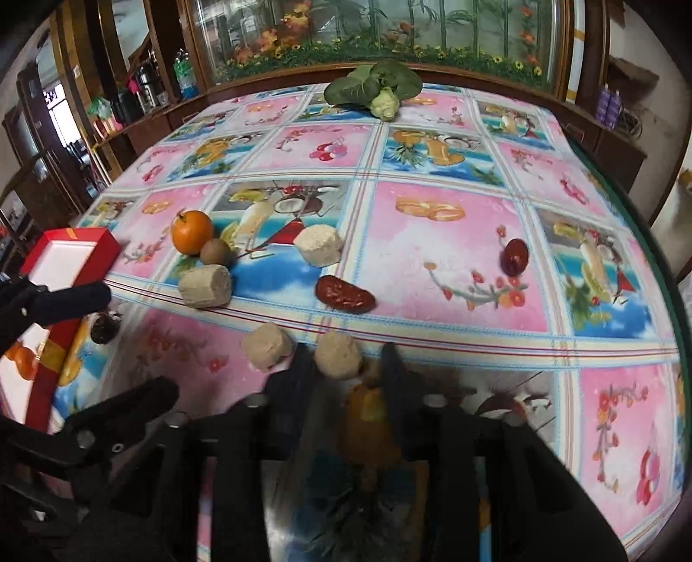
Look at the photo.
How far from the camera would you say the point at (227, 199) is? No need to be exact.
22 centimetres
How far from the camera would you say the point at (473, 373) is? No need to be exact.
12 centimetres
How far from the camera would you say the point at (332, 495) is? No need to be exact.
9 centimetres
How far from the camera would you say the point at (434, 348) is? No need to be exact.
13 centimetres
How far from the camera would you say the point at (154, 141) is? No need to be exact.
109 centimetres
